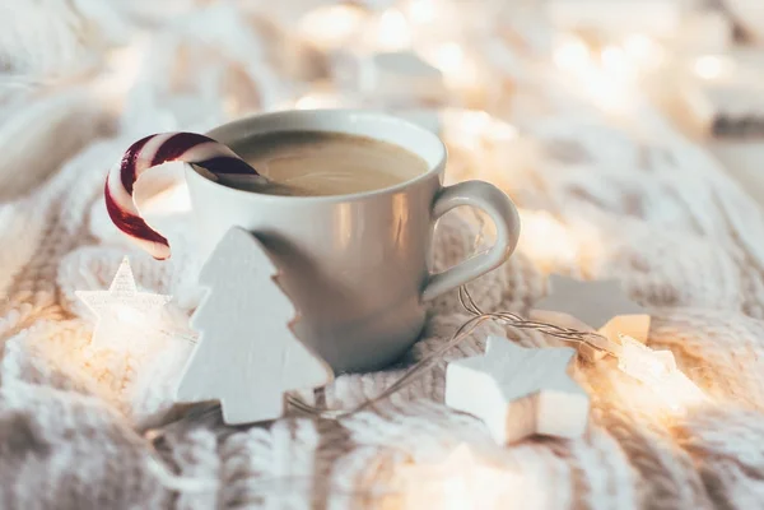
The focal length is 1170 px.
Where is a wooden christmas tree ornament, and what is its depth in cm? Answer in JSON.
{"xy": [247, 337], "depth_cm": 35.9}
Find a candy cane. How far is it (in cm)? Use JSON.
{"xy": [153, 158], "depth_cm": 38.3}
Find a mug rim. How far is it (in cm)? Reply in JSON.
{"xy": [329, 198], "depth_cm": 35.6}
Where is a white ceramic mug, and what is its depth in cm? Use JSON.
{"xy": [354, 240], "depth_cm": 36.6}
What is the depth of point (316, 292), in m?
0.371
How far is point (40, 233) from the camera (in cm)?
46.2
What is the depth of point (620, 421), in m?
0.368
